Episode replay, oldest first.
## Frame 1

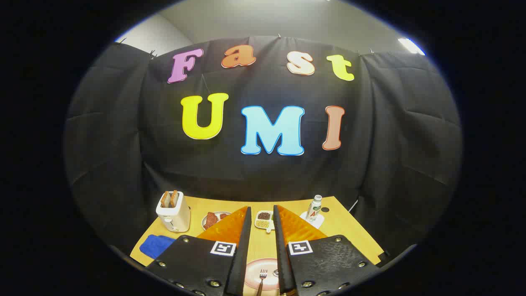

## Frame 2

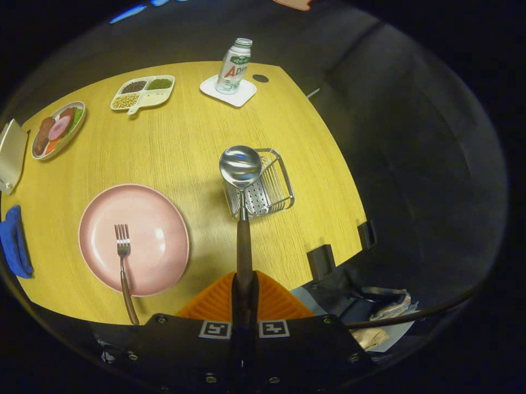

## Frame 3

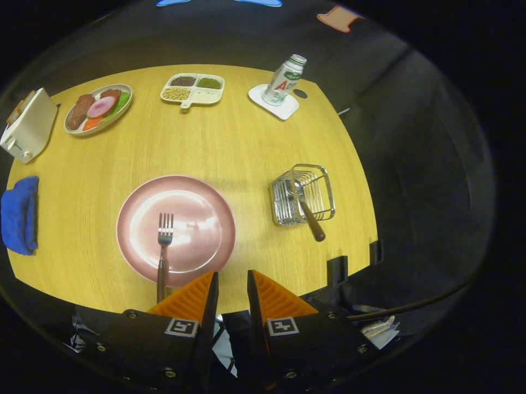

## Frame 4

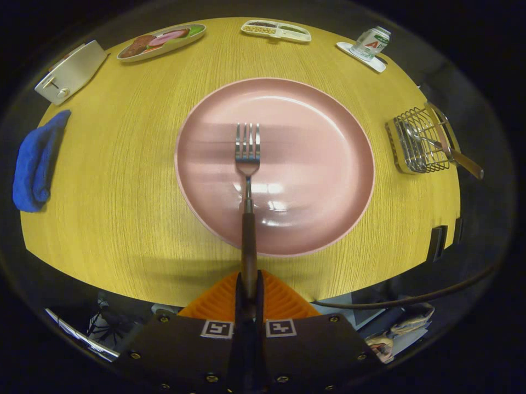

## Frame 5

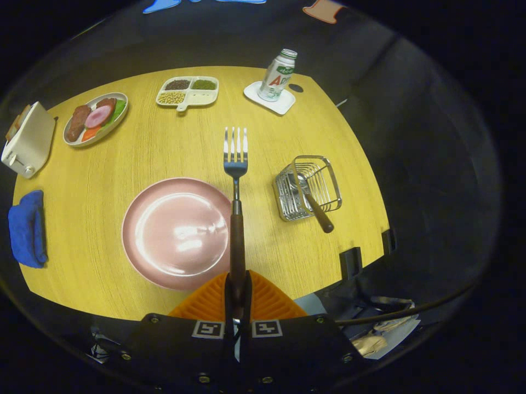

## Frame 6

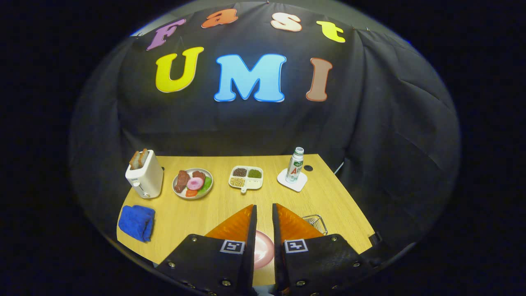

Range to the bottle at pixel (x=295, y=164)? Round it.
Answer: 0.56 m
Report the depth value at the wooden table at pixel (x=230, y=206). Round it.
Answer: 0.46 m
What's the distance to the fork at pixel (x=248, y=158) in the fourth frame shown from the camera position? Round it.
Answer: 0.16 m
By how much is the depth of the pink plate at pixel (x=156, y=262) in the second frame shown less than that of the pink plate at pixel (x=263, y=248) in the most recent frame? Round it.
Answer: 0.07 m
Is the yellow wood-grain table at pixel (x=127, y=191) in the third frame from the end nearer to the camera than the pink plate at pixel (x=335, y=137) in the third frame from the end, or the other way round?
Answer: the yellow wood-grain table
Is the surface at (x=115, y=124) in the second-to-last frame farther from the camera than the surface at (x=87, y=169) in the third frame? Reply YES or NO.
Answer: YES
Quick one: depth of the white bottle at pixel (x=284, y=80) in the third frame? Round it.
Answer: 0.35 m
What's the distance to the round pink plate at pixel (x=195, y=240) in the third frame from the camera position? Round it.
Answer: 0.27 m
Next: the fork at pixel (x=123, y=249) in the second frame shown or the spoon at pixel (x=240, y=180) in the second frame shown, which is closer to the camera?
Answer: the spoon
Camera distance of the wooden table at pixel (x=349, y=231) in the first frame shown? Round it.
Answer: 0.46 m
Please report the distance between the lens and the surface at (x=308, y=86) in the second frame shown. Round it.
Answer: 0.65 m
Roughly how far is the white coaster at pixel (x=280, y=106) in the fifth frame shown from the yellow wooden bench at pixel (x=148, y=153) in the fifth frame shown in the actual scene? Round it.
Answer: 0.38 m
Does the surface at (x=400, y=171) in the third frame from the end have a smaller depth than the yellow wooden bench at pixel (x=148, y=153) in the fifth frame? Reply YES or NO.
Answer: YES
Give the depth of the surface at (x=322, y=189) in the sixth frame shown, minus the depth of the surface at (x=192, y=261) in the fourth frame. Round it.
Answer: 0.43 m
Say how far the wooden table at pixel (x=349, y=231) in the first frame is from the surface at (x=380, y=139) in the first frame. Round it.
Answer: 0.69 m
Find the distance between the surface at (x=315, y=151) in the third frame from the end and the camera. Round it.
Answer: 0.18 m
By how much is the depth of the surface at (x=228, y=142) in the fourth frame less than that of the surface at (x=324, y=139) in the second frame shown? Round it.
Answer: 0.30 m
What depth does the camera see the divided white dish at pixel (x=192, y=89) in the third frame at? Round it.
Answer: 0.34 m
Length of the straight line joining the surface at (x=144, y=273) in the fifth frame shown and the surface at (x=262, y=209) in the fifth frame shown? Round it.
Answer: 0.25 m
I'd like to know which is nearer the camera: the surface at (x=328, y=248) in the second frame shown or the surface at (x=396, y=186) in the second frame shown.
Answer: the surface at (x=328, y=248) in the second frame shown
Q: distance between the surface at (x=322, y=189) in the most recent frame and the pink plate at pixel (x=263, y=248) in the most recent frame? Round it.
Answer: 0.43 m
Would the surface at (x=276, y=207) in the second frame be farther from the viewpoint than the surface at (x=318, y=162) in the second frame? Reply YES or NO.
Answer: NO
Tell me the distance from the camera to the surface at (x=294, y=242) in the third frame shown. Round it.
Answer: 0.35 m
